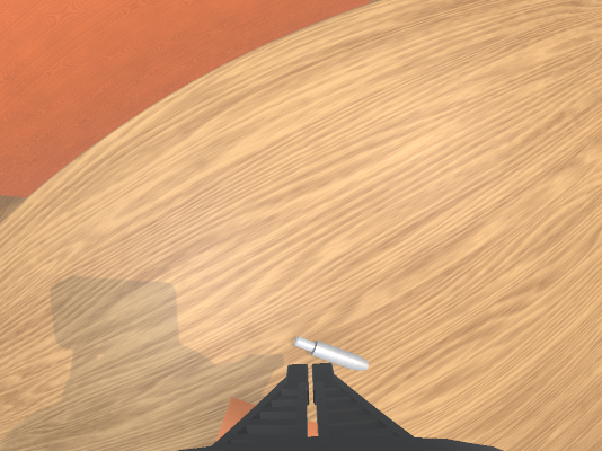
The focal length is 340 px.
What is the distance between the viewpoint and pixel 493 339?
0.606 feet

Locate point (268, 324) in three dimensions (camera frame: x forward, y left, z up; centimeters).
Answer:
(18.2, 1.8, -5.4)

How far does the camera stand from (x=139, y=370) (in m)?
0.180

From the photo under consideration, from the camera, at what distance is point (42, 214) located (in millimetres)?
178

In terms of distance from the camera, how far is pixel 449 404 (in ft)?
0.604

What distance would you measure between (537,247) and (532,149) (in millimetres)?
65

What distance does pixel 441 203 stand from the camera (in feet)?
0.603

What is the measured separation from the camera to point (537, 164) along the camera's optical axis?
0.186 metres

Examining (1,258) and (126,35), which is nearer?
(1,258)

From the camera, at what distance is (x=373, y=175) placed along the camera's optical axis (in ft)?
0.600

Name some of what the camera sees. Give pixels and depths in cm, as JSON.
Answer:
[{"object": "plug", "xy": [333, 354], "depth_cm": 17.4}]

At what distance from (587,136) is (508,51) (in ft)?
0.294

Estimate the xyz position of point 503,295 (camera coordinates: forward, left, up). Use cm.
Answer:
(18.5, -12.7, -4.4)

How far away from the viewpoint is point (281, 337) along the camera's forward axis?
18.2cm

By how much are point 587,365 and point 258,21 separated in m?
0.809

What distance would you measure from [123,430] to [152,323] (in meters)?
0.087
